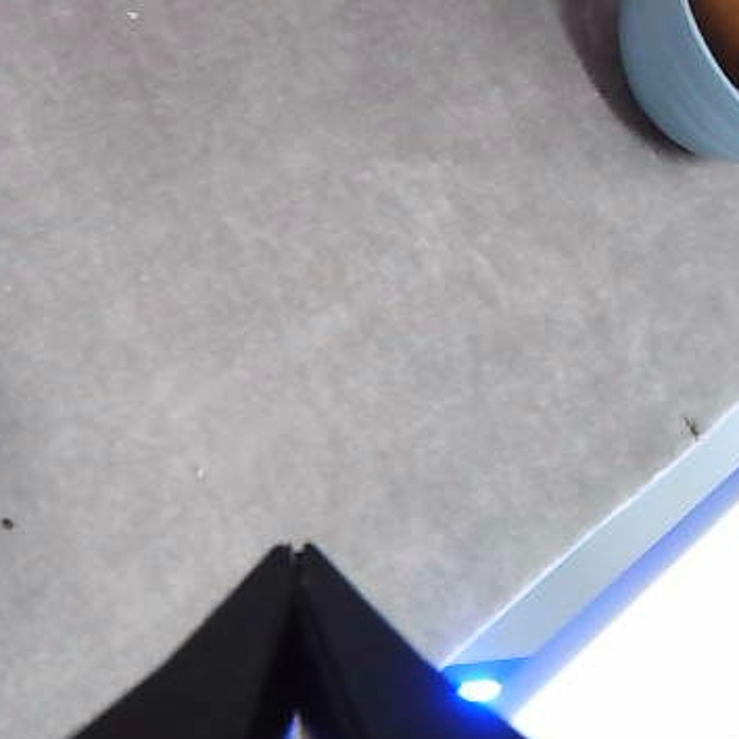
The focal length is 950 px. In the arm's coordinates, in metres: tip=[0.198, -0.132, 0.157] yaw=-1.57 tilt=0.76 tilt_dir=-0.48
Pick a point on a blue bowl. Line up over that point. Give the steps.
Blue bowl: at (683, 90)
Going straight down, the gripper lands at: (66, 650)
Error right in the picture ~ 0.214 m
Error up in the picture ~ 0.210 m
Picture right, in the arm's axes = (cos(yaw), sin(yaw)) = (cos(-1.57), sin(-1.57)) = (0.001, -1.000)
Picture up, in the arm's axes = (-sin(yaw), cos(yaw)) = (1.000, 0.001)
Move = error right * picture right + error up * picture up = 0.214 * (0.001, -1.000) + 0.210 * (1.000, 0.001) = (0.210, -0.214) m
Target = tip + move = (0.198, -0.132) + (0.210, -0.214) = (0.408, -0.346) m
Length of the move = sqrt(0.210**2 + (-0.214)**2) = 0.300 m
Already lined up (within 0.02 m)? 0.300 >= 0.02, so no
